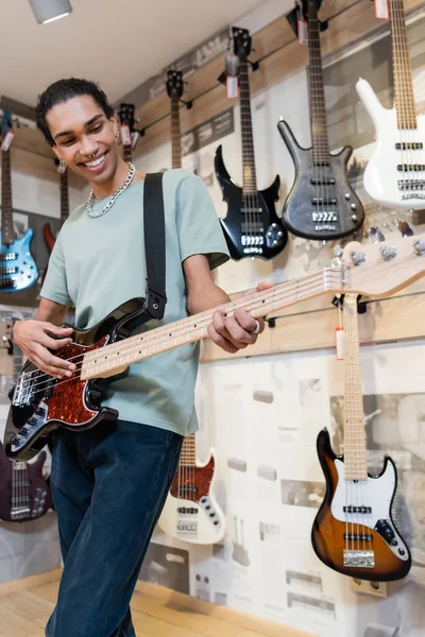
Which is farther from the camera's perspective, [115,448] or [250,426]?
[250,426]

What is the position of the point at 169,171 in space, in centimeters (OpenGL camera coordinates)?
(-9, 32, -117)

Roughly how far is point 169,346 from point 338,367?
0.99 meters

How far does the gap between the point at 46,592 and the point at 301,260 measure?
187cm

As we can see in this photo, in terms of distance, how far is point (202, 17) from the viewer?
7.30ft

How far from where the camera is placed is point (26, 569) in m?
2.53

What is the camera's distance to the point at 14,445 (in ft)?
3.79

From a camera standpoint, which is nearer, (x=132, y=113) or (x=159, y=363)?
(x=159, y=363)

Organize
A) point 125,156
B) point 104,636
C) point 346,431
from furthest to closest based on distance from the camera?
point 125,156
point 346,431
point 104,636

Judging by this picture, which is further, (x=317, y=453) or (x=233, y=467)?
(x=233, y=467)

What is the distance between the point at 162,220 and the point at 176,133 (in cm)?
136

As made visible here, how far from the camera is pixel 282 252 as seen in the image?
1.99 metres

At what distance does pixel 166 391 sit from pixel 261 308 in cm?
27

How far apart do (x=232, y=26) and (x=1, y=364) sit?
6.06 ft

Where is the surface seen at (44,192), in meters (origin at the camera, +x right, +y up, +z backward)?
(-0.92, 0.69, -2.92)

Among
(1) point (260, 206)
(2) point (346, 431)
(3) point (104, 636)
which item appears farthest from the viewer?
(1) point (260, 206)

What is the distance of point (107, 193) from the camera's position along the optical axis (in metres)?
1.24

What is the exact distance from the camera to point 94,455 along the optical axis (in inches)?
39.6

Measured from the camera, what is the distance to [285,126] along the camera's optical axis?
178cm

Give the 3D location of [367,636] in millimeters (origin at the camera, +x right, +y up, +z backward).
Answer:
(473, -974, -1632)

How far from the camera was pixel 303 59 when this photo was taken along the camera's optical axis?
2.00 m

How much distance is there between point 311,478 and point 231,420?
428 millimetres

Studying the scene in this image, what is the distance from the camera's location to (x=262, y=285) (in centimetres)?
89
